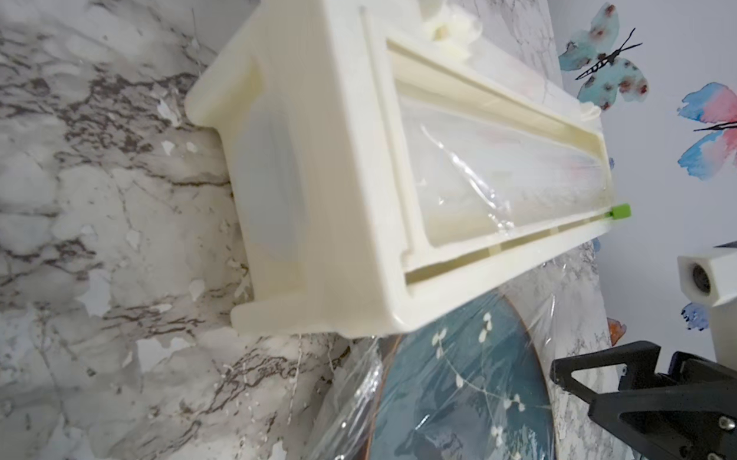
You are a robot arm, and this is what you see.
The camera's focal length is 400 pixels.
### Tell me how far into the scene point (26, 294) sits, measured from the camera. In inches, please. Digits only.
3.8

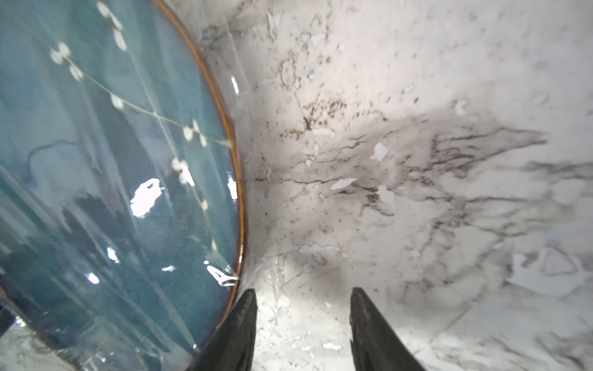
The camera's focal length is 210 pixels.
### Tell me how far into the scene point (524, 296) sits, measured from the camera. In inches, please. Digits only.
3.5

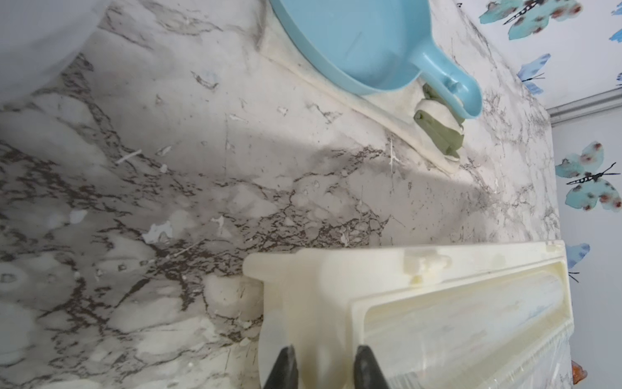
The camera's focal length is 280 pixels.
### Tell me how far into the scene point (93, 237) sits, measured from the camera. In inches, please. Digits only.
4.5

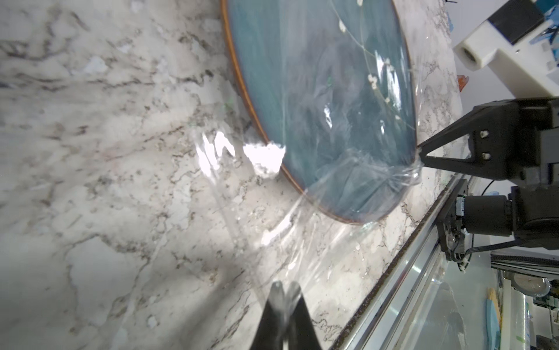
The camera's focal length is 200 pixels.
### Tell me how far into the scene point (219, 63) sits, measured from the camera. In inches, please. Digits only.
4.2

